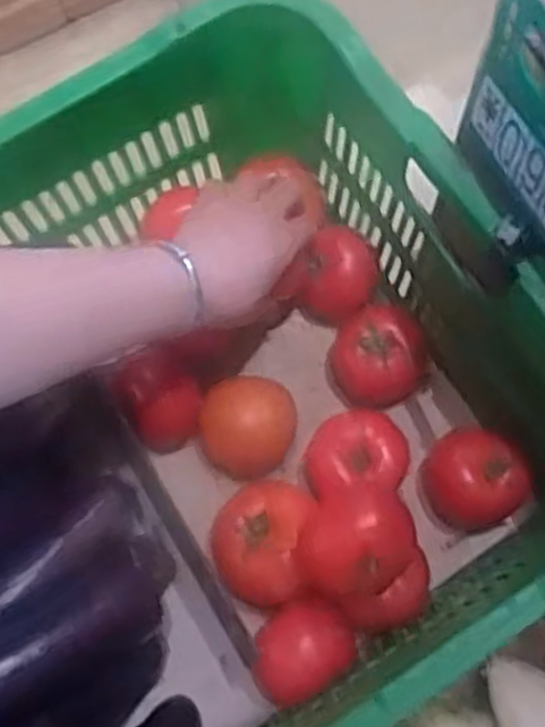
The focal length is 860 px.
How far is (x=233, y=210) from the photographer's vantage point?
0.568 m

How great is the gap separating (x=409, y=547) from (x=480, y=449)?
0.097 metres

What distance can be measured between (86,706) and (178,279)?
0.879 ft

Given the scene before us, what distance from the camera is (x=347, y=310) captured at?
0.652 m

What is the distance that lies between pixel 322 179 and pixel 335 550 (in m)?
0.297

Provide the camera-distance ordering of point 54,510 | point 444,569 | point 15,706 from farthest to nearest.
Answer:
point 444,569
point 54,510
point 15,706

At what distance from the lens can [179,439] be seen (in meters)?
0.617

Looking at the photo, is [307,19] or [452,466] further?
[452,466]

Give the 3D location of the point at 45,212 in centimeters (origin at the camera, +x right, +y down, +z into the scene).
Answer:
(-15.7, -10.5, 61.3)

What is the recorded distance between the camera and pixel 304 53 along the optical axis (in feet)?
1.871

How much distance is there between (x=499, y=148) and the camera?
0.444m

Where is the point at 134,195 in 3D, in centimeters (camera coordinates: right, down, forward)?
(-10.3, -12.6, 65.7)

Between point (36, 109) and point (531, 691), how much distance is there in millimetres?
473

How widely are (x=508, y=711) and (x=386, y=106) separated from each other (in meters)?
0.381

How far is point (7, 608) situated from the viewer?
527mm

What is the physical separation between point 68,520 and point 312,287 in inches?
9.34

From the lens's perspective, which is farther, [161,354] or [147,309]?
[161,354]

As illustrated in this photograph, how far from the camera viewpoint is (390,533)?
0.531m

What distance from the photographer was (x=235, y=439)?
60.6 cm

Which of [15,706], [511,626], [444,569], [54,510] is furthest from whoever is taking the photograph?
[444,569]

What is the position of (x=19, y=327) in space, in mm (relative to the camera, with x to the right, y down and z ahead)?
(-115, -17, 403)

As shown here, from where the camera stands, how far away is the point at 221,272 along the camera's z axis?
0.541 meters
